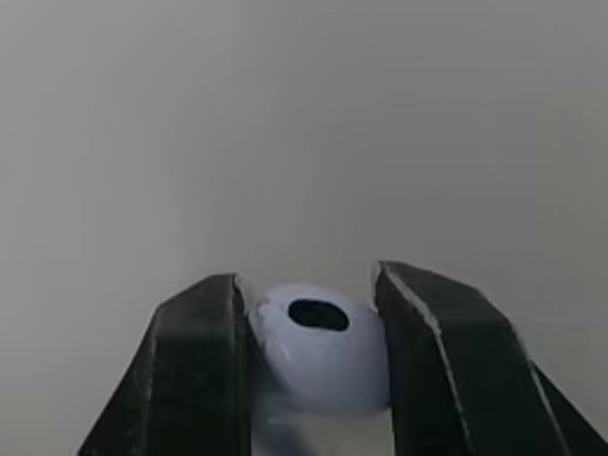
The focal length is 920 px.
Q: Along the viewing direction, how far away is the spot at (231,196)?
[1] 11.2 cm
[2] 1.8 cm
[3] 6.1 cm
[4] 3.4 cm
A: 1
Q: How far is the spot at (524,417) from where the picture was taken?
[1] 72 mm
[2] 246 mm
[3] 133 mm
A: 1
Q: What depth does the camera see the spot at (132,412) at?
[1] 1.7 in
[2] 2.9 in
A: 2
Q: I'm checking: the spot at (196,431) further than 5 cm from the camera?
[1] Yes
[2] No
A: 1
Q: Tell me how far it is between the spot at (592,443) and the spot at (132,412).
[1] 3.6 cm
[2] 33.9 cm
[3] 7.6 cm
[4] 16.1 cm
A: 1
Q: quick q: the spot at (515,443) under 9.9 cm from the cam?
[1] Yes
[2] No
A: 1
